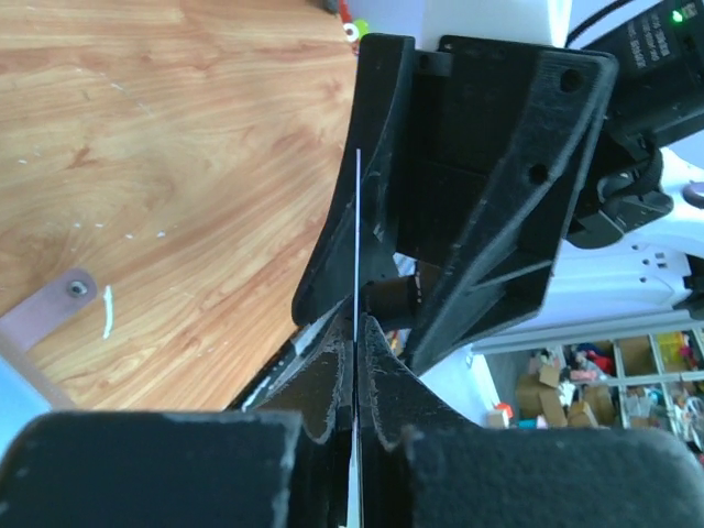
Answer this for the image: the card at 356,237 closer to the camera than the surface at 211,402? Yes.
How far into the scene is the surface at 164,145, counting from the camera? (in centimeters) Roughly 36.7 centimeters from the viewpoint.
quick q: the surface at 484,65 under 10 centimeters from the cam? No.
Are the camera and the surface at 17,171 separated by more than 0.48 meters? No.
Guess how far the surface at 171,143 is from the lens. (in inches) Looks like 14.7 inches.
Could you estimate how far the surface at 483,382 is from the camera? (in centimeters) Its depth is about 91.0 centimeters.
